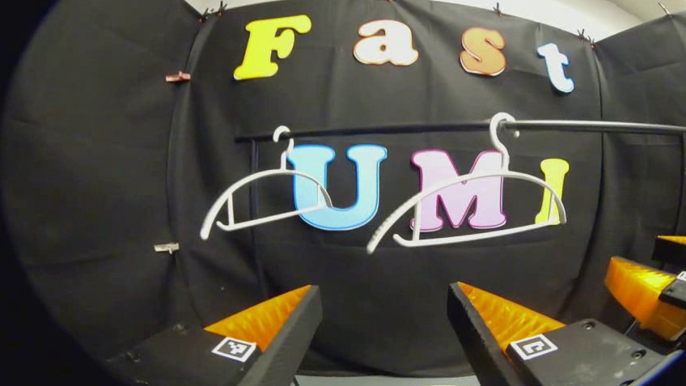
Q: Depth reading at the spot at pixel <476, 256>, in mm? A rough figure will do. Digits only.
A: 801
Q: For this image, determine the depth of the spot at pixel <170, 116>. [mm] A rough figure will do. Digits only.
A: 800
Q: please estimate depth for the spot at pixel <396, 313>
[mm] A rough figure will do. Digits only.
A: 839
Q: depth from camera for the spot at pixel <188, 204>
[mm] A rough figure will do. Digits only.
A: 856
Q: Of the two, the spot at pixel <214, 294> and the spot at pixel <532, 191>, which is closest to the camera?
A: spot at pixel <532, 191>
